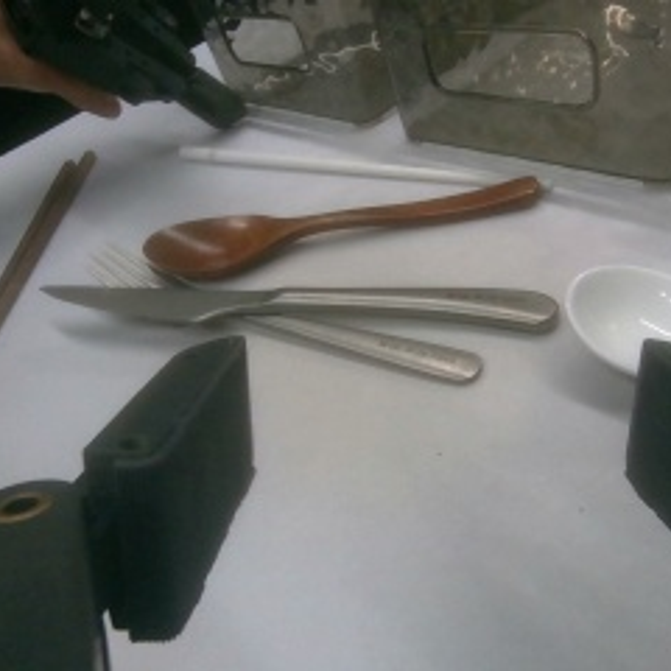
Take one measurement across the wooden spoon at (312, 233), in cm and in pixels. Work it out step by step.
Real span: about 17.3 cm
Opposite edges: (150, 257), (532, 202)
Apparent span = sqrt((532 - 150)^2 + (257 - 202)^2) = 386 px
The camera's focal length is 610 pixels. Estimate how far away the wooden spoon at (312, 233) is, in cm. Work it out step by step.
Depth = focal length * real span / apparent span = 610 * 17.3 / 386 = 27.3 cm
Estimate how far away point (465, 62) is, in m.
0.267
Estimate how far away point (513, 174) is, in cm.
28.0
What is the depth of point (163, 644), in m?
0.165
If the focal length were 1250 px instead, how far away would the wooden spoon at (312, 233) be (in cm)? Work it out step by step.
Depth = focal length * real span / apparent span = 1250 * 17.3 / 386 = 56.0 cm
